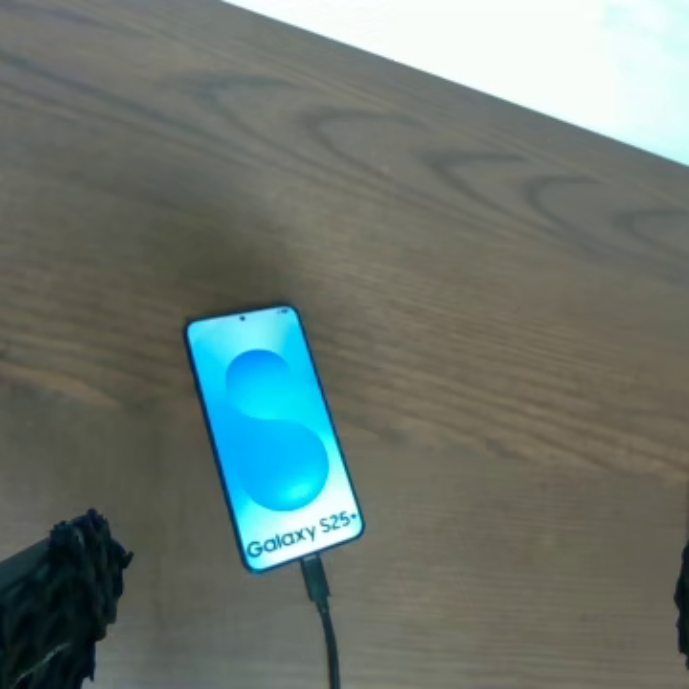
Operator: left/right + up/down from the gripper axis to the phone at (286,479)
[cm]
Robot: 6.7 cm to the left; 16.1 cm down
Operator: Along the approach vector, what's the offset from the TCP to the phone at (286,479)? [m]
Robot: about 0.225 m
